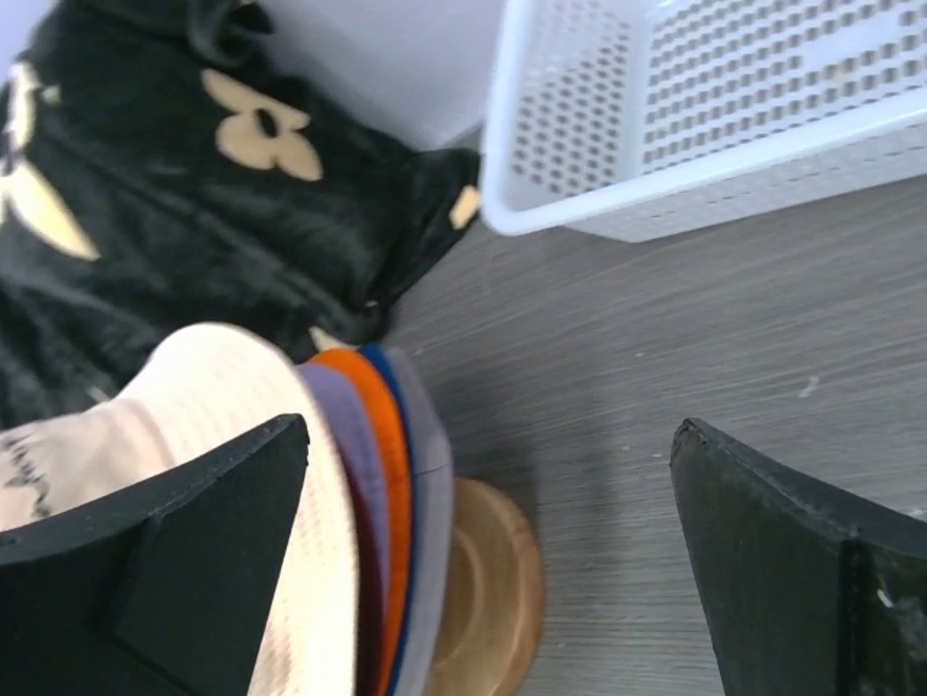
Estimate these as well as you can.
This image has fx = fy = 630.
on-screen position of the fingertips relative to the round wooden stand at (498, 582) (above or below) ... above
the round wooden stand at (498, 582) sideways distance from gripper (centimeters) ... right 0.5
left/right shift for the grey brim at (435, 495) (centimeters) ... left 2.6
